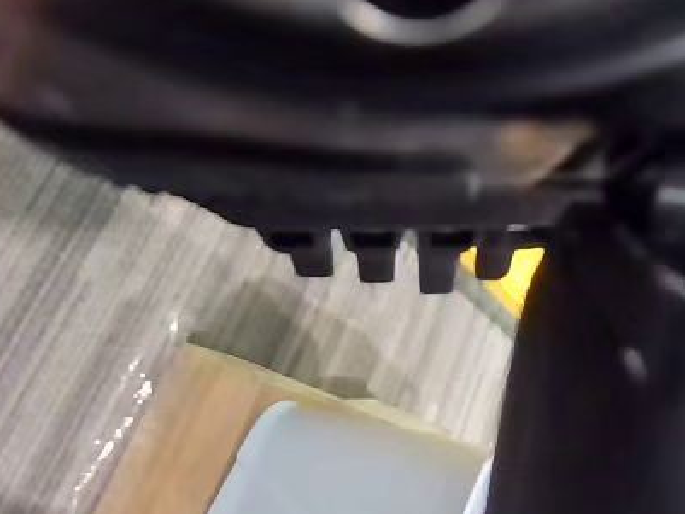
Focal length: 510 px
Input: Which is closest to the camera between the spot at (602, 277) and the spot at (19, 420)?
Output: The spot at (602, 277)
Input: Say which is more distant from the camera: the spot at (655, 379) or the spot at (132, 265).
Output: The spot at (132, 265)
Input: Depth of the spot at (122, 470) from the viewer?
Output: 27.5 in
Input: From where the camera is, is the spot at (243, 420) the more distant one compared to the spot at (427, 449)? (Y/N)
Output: Y
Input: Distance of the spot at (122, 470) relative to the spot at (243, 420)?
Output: 9.6 in
